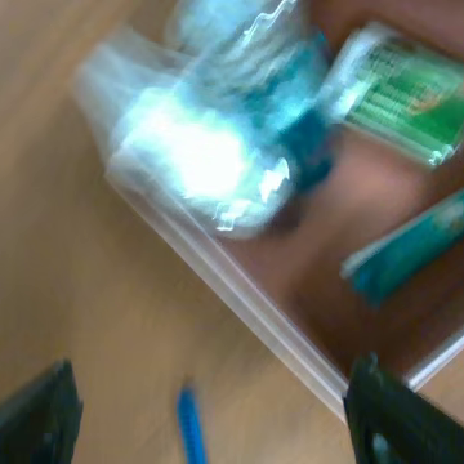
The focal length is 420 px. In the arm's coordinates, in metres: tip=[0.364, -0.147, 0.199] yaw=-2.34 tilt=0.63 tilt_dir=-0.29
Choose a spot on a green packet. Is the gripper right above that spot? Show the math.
Green packet: pixel (411, 96)
Spot straight below the gripper: (292, 321)
Gap right in the image ≈ 0.066 m
Gap up in the image ≈ 0.131 m
Image right, in the arm's axes = (cos(yaw), sin(yaw)) = (cos(-2.34), sin(-2.34)) = (-0.696, -0.718)
Image up, in the arm's axes = (-sin(yaw), cos(yaw)) = (0.718, -0.696)
Move = gap right · image right + gap up · image up = 0.066 · (-0.696, -0.718) + 0.131 · (0.718, -0.696) = (0.048, -0.139) m
New position = tip + move = (0.364, -0.147) + (0.048, -0.139) = (0.412, -0.286) m
Distance to move = √(0.048² + (-0.139)²) = 0.147 m
Lined up (within 0.02 m)? 0.147 ≥ 0.02, so no
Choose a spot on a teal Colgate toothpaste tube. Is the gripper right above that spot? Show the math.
Teal Colgate toothpaste tube: pixel (379, 268)
Spot straight below the gripper: (292, 321)
Gap right in the image ≈ 0.046 m
Gap up in the image ≈ 0.027 m
Image right, in the arm's axes = (cos(yaw), sin(yaw)) = (cos(-2.34), sin(-2.34)) = (-0.696, -0.718)
Image up, in the arm's axes = (-sin(yaw), cos(yaw)) = (0.718, -0.696)
Move = gap right · image right + gap up · image up = 0.046 · (-0.696, -0.718) + 0.027 · (0.718, -0.696) = (-0.013, -0.052) m
New position = tip + move = (0.364, -0.147) + (-0.013, -0.052) = (0.351, -0.199) m
Distance to move = √((-0.013)² + (-0.052)²) = 0.054 m
Lined up (within 0.02 m)? 0.054 ≥ 0.02, so no
